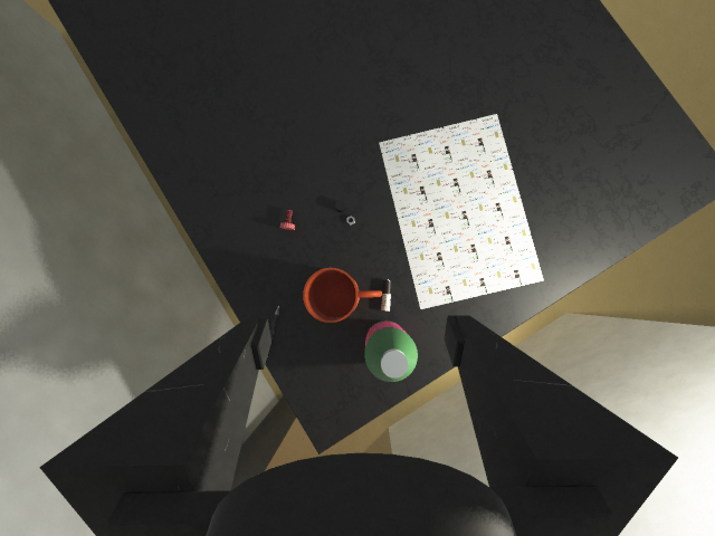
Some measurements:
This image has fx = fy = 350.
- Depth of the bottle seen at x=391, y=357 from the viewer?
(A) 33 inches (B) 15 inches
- (B)
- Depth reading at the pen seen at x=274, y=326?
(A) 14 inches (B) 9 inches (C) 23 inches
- (C)
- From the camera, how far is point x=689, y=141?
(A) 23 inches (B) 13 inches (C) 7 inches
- (A)
